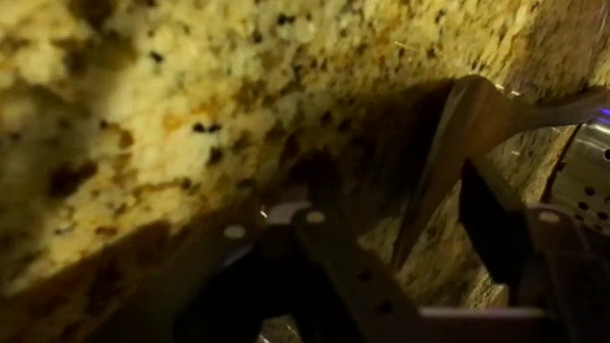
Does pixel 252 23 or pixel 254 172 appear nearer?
pixel 252 23

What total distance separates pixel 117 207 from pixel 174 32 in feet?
0.140

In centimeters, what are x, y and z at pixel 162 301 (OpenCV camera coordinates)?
(-2.5, 2.3, 9.7)

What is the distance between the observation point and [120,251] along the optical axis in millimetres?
132

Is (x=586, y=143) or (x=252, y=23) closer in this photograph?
(x=252, y=23)

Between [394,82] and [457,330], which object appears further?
[394,82]

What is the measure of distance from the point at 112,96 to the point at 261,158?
53mm

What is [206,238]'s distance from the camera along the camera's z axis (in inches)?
4.64

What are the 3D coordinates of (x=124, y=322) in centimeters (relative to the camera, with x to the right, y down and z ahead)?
(-3.0, 2.5, 9.2)

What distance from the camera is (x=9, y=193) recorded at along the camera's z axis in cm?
10.5

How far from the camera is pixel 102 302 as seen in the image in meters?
0.136

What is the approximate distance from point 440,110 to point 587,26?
149 millimetres

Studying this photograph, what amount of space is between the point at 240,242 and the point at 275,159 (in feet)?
0.158

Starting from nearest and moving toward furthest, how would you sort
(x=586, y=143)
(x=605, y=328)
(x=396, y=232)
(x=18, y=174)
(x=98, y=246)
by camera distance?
(x=605, y=328) < (x=18, y=174) < (x=98, y=246) < (x=396, y=232) < (x=586, y=143)

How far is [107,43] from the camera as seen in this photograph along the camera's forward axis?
10.5 centimetres

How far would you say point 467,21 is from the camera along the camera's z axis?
0.205 meters

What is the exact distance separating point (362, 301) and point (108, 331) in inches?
1.65

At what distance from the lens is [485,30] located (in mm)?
218

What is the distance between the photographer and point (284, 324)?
0.684 feet

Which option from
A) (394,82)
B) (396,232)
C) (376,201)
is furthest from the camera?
(396,232)

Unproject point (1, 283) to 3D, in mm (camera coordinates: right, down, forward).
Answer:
(-63, 23, 113)

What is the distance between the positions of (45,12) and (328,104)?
0.295 feet

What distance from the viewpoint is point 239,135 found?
5.66 inches
